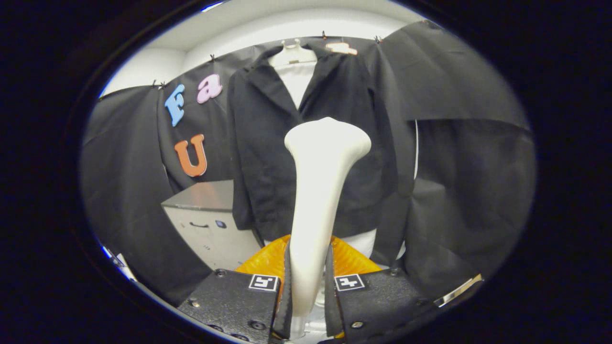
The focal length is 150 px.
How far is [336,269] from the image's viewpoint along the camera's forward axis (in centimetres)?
8.0

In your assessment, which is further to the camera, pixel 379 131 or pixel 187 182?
pixel 187 182

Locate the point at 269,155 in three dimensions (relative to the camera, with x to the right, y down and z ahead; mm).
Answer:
(-98, -52, 360)

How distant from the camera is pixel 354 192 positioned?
364 millimetres

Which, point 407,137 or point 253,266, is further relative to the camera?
point 407,137

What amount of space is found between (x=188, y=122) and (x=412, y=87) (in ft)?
4.723

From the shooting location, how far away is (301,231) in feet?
0.379

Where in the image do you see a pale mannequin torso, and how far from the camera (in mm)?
(299, 83), 334 mm

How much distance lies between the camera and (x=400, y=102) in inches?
26.89

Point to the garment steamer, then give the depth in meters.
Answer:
(319,190), 0.126 meters

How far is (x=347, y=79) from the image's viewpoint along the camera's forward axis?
318 mm

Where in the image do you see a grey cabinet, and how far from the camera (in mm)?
(208, 224), 462 mm

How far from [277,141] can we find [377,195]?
0.294 metres

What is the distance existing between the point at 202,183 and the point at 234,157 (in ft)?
1.870

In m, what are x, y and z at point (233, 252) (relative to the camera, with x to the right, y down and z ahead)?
(-0.335, 0.392, 0.518)

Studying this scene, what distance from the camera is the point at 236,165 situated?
37.8cm

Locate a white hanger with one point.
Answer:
(292, 52)

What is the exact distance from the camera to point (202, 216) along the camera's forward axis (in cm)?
44.8

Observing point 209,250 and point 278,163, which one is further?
point 209,250

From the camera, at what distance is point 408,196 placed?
0.839 meters

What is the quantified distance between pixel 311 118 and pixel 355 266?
0.346 metres

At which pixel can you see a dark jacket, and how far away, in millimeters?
(267, 157), 361 millimeters
